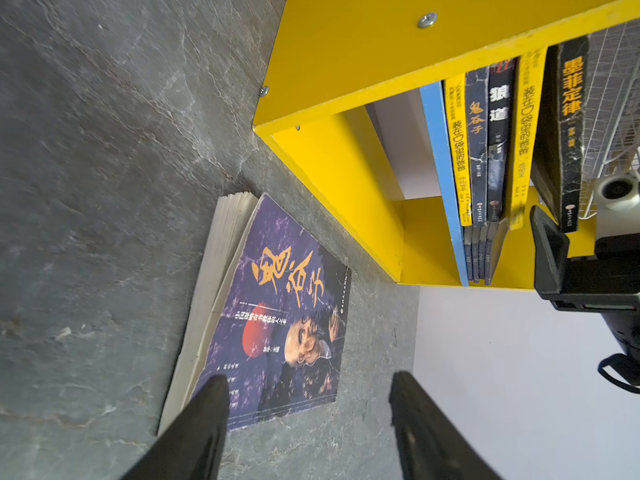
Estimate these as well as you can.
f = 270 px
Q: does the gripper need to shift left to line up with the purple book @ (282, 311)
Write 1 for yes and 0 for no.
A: 1
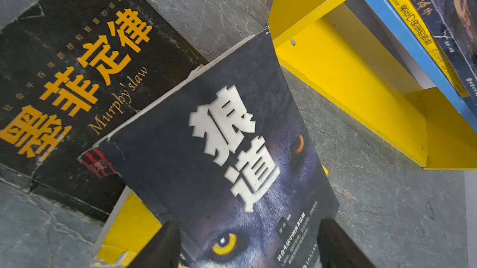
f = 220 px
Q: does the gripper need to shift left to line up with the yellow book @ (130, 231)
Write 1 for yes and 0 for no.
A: 1
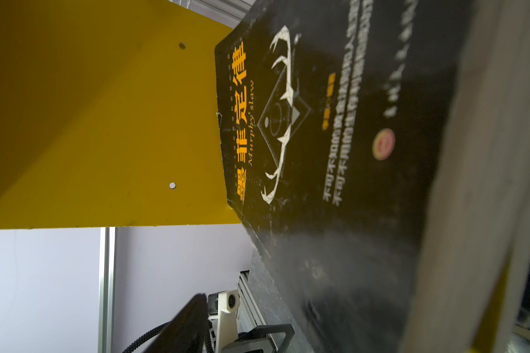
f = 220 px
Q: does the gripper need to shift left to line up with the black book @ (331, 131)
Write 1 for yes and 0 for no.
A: 0
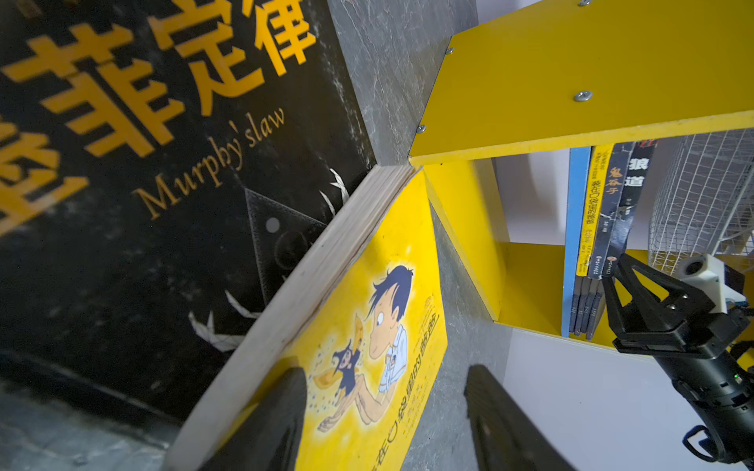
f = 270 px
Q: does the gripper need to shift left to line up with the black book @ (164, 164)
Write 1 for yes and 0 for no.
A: 1
